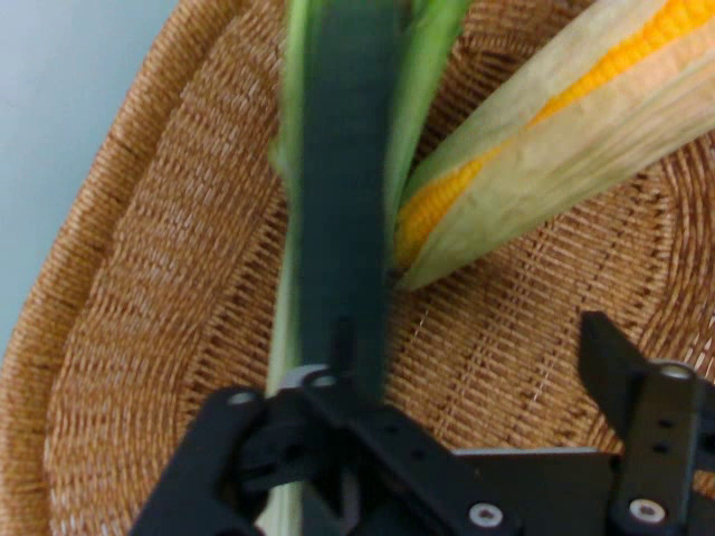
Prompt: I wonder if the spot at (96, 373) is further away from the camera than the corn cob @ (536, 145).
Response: yes

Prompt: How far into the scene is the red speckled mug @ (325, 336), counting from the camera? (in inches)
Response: This image doesn't seem to have a red speckled mug in it.

